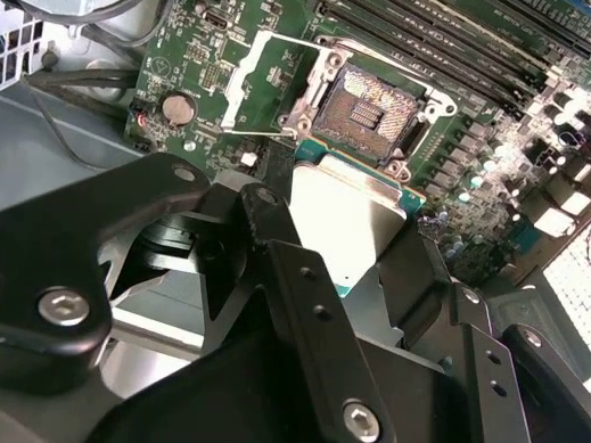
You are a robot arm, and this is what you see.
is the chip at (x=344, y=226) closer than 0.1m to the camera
No
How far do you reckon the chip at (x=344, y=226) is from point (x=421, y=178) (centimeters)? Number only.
19.0
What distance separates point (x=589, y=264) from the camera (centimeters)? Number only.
28.3
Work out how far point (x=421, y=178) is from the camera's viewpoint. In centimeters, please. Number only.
32.2
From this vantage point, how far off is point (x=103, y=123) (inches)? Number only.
12.7
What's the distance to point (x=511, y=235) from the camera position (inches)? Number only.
13.5
